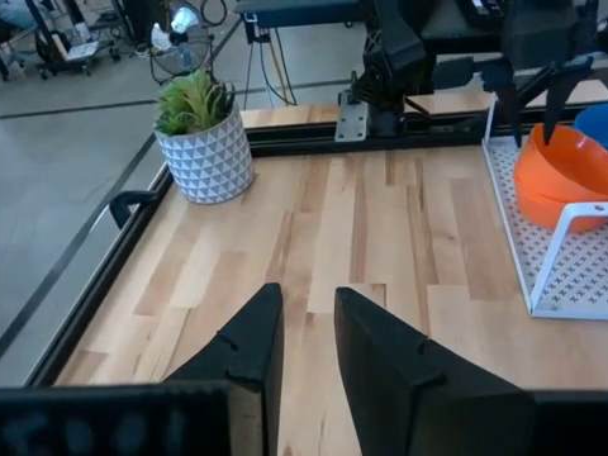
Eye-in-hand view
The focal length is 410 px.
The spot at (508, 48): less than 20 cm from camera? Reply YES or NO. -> NO.
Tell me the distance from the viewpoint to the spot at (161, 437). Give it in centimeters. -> Roughly 3.6 cm.
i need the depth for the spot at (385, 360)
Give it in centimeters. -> About 7.0 cm from the camera.
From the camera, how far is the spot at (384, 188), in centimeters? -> Roughly 60.7 cm.
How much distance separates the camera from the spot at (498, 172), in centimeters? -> That's 58.9 cm.
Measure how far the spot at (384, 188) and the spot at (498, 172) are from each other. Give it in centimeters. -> Approximately 15.6 cm.
